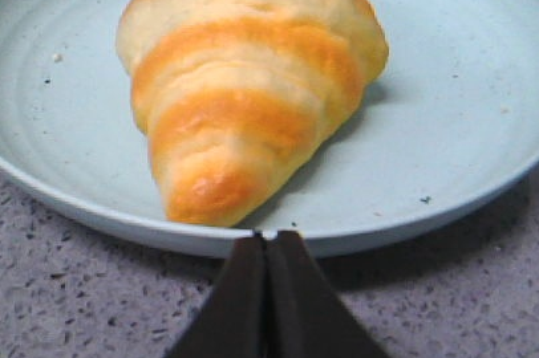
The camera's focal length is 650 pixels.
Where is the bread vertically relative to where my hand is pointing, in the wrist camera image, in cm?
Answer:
1.9 up
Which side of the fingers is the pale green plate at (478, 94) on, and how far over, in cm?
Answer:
7.1 to the right
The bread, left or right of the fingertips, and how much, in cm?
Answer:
0.8 to the left
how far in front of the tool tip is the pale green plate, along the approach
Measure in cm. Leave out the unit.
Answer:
10.9
